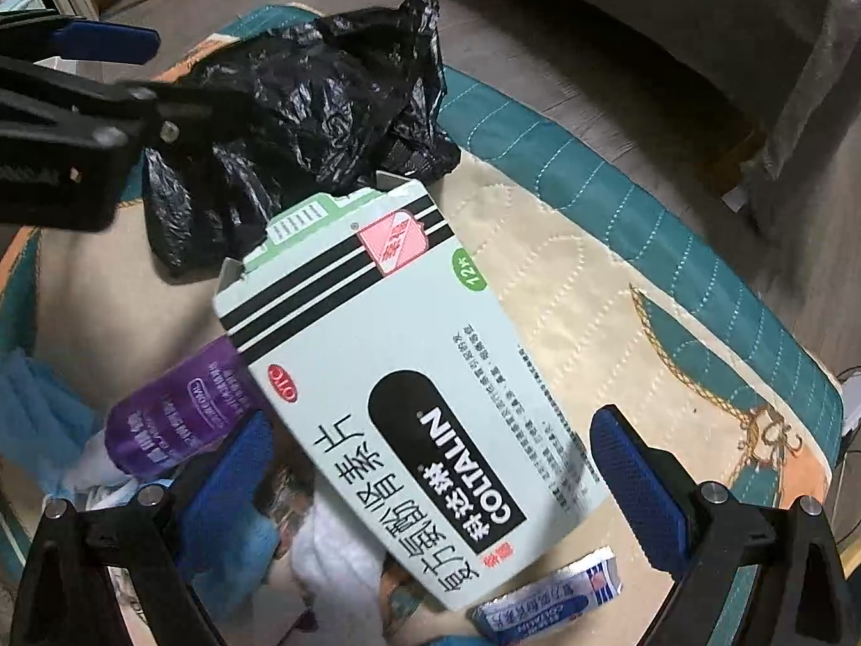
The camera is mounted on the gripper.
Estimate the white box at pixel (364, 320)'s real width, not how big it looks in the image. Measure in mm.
68 mm
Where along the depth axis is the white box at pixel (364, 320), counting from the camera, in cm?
10.3 cm
